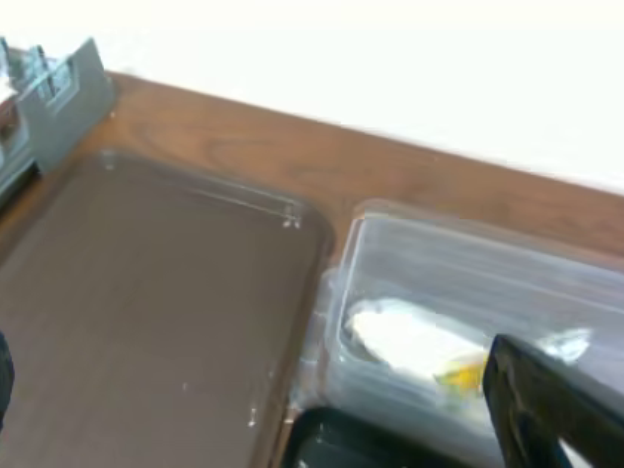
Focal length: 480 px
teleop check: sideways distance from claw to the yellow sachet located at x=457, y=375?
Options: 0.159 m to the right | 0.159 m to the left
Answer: 0.159 m to the right
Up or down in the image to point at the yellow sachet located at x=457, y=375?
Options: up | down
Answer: down
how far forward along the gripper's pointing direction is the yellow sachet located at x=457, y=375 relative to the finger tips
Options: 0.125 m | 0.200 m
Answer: 0.200 m
